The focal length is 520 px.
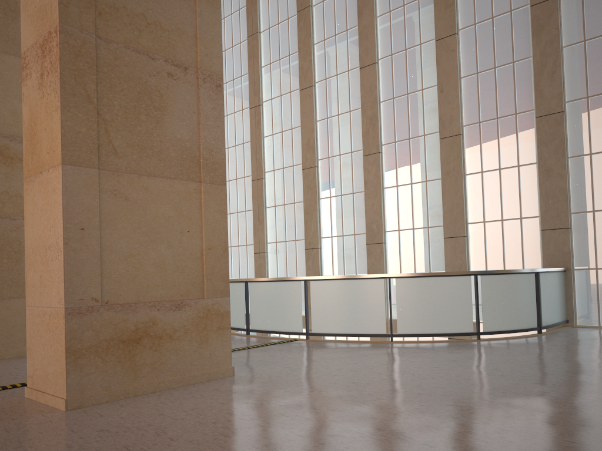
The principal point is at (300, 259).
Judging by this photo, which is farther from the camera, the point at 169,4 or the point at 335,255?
the point at 335,255

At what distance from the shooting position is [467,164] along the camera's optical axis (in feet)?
58.2

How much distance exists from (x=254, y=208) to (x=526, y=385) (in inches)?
724

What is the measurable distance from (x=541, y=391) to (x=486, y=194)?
431 inches

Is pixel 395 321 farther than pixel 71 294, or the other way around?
pixel 395 321

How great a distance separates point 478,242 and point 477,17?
298 inches

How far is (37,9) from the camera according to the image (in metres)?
8.06

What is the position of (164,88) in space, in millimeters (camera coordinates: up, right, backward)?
(2908, -2319, -8826)

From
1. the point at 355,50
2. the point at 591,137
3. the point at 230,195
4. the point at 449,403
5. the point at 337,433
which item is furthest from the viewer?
the point at 230,195

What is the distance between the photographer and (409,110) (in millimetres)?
19302

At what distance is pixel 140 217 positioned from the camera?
8387 millimetres

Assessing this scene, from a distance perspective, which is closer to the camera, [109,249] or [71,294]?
[71,294]

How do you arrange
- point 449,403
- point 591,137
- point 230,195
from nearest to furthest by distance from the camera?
point 449,403 < point 591,137 < point 230,195

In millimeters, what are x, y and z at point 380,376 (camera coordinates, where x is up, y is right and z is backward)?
(-2034, 1382, -9023)

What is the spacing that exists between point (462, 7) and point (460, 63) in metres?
1.92

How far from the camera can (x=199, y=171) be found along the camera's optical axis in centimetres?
928

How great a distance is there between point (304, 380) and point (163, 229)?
138 inches

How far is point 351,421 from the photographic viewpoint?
20.7 ft

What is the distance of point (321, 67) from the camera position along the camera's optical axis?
874 inches

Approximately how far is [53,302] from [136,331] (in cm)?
129

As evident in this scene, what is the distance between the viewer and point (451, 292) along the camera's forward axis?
13.2m

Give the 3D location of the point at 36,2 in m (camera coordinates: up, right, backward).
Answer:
(4.01, -4.11, -8.09)

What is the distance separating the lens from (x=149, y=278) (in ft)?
27.7
